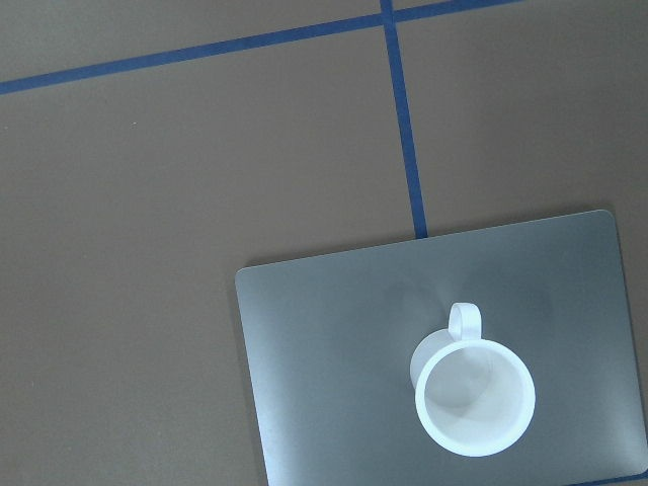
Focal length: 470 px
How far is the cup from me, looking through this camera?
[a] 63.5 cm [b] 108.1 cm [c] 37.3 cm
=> c
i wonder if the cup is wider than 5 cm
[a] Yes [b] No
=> a
